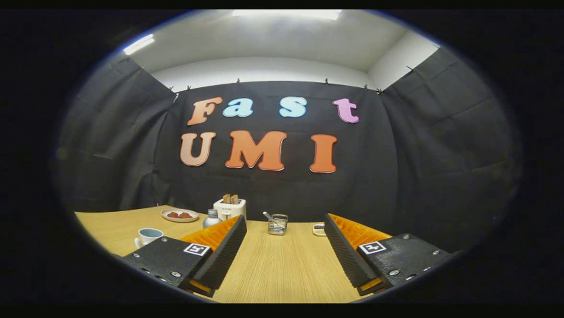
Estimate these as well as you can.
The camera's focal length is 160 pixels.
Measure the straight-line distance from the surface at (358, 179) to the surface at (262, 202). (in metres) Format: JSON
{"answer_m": 0.641}
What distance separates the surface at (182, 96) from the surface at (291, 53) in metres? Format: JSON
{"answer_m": 1.623}
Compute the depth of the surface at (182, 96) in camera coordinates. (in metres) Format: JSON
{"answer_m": 1.055}
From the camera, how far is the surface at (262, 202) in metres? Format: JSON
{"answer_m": 0.911}
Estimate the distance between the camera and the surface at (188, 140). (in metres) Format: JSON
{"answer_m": 0.986}
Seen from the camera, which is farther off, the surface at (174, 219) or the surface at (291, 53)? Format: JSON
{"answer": "surface at (291, 53)"}
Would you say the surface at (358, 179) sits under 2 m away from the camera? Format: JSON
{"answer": true}
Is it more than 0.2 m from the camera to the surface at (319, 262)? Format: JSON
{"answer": true}
